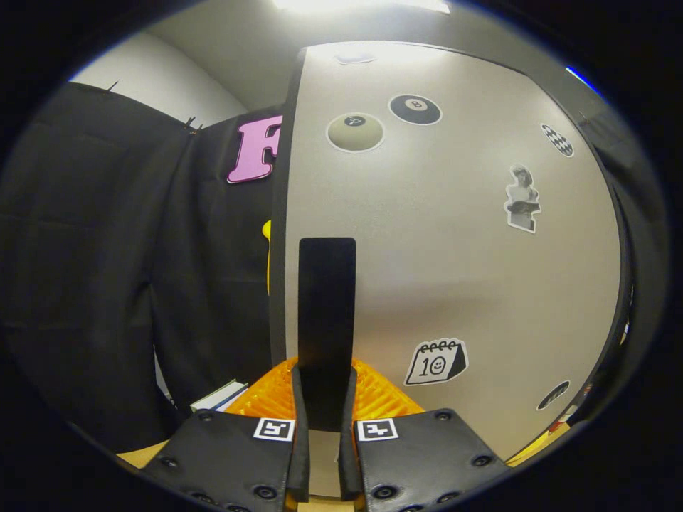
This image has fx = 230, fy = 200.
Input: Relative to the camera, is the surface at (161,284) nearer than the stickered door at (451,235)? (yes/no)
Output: no
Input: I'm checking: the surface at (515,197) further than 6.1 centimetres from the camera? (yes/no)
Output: yes
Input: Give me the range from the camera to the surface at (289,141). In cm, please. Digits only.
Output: 16.5
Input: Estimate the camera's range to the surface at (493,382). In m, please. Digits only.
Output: 0.131
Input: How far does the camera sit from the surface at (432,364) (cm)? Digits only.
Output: 13.9
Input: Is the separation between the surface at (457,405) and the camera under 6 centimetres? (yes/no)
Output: no
